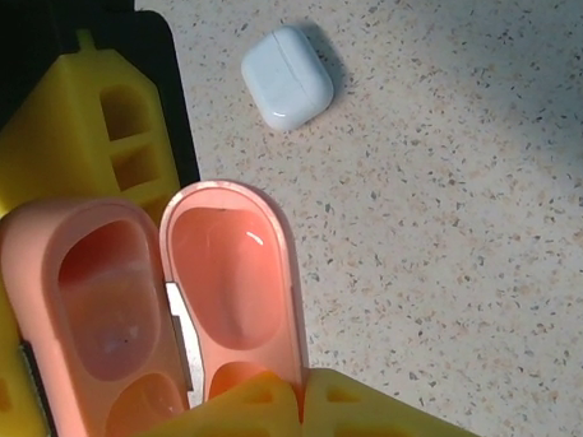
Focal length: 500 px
(1) Pixel (70, 75) is how far from the camera? In mm, please. Reply in plain English.
Solution: Relative to the camera, pixel (70, 75) sits at a depth of 85 millimeters.
(2) Which is the far one, the white charging case located at (287, 77) or the open lid located at (236, 284)? Reply in plain English.
Solution: Of the two, the white charging case located at (287, 77) and the open lid located at (236, 284), the farther is the white charging case.
(3) Let me know the depth of pixel (510, 93). In mm, please. Reply in plain English.
Solution: Looking through the camera, pixel (510, 93) is about 246 millimeters away.
(4) Please tell me the depth of pixel (87, 173) as seen from the camera. In mm, please. Reply in plain English.
Solution: The camera sees pixel (87, 173) at a depth of 89 millimeters.
